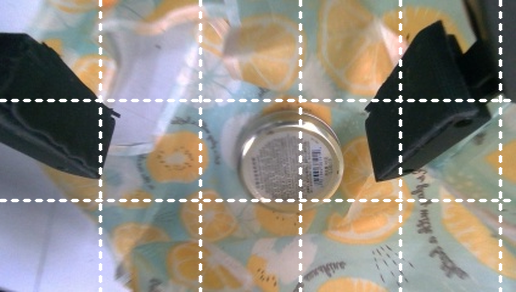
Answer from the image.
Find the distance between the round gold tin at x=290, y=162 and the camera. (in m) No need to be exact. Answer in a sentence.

That's 0.17 m.

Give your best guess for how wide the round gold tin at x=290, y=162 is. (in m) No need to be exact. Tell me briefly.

0.07 m

